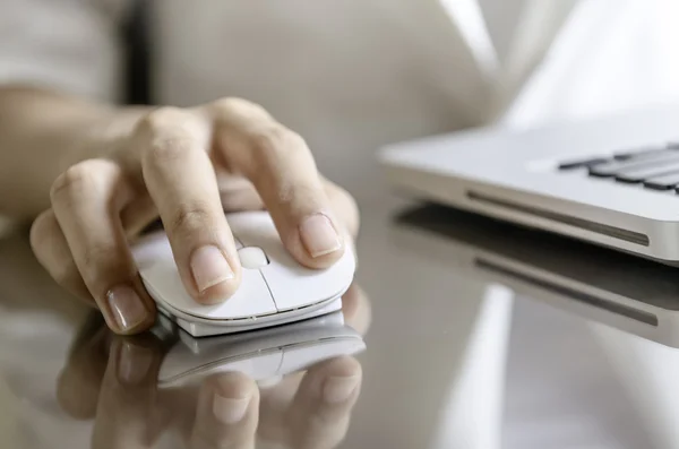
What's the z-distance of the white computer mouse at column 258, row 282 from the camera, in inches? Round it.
15
